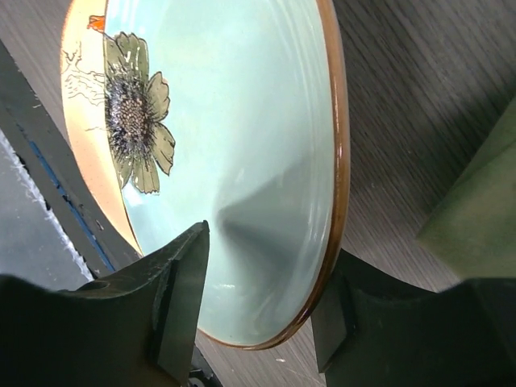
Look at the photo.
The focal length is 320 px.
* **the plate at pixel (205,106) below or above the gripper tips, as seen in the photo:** Above
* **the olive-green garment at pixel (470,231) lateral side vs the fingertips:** Right
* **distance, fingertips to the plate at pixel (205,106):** 2.5 inches
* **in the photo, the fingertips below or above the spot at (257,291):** Above
